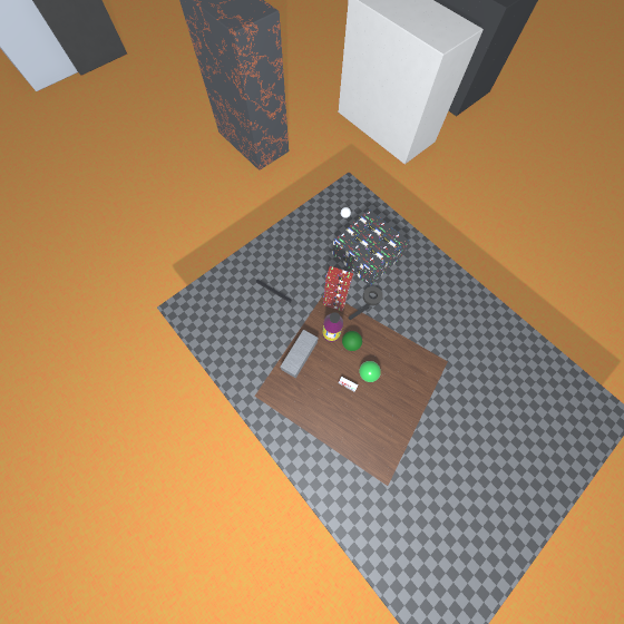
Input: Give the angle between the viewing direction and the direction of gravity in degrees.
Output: 21°
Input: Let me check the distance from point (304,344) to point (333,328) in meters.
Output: 0.120 m
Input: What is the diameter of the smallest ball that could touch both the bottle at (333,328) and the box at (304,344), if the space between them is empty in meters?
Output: 0.026 m
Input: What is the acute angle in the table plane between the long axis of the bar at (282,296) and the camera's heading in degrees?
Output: 59°
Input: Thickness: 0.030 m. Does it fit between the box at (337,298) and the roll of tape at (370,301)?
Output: Yes
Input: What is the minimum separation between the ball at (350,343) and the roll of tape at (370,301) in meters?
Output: 0.126 m
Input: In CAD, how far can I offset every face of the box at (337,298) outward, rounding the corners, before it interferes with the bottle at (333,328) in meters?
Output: 0.059 m
